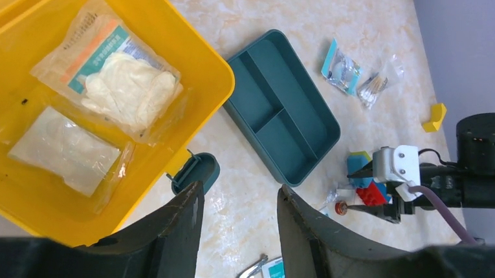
For the glove packet, what's the left/right correction for the gripper in centimetres?
=> left: 12.1
How much approach distance remains between the fingertips and the glove packet in centimetres? Just the number.
=> 16.3
